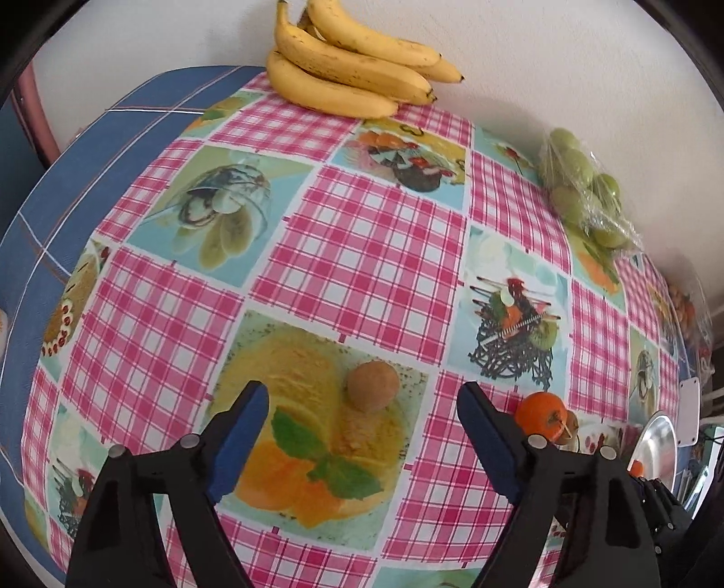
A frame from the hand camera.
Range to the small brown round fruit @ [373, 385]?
5.2 in.
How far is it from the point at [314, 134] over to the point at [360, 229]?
4.7 in.
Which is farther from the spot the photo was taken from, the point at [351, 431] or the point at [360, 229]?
The point at [360, 229].
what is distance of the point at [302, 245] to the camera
6.9 in.
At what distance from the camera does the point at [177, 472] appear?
1.9 in.
